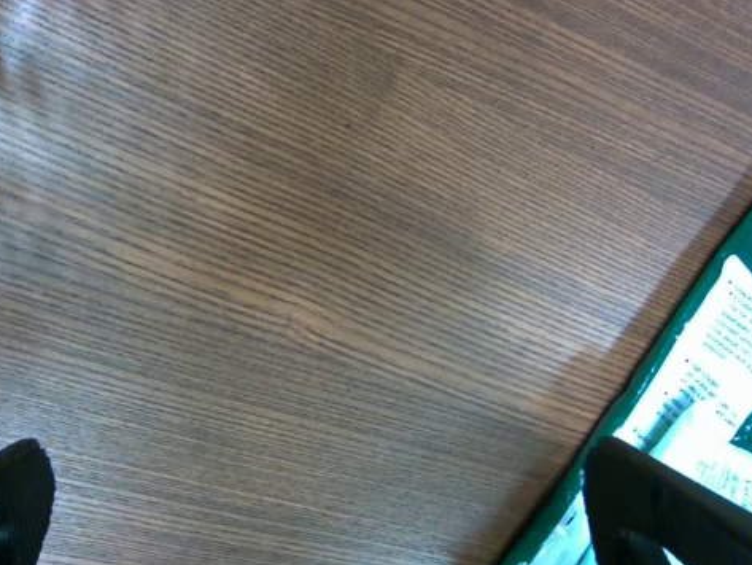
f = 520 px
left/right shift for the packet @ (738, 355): 16.5 centimeters right.
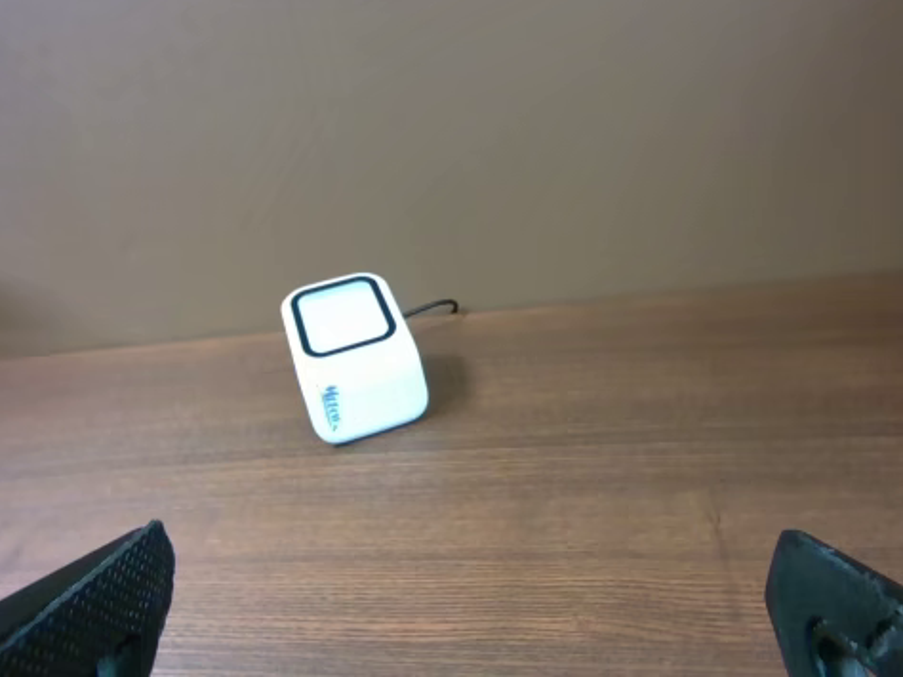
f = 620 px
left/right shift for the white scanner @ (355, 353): 8.7 centimeters left.
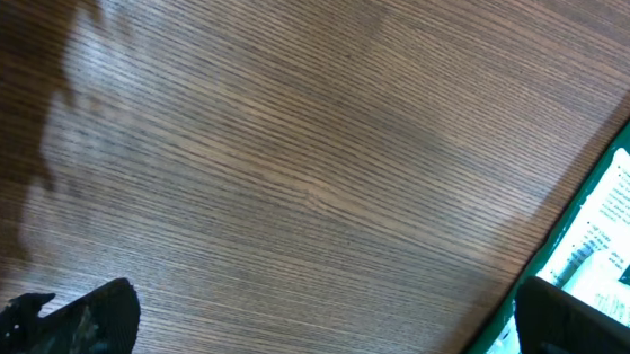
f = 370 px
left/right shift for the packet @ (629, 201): 16.6 centimeters right.
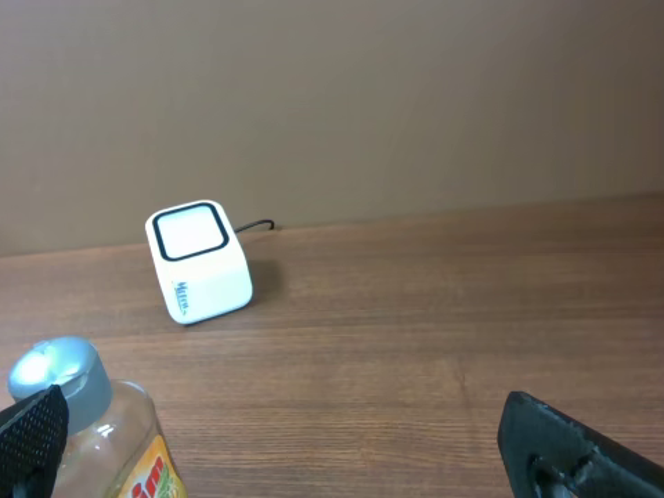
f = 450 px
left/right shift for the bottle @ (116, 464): 6.3 centimeters left.
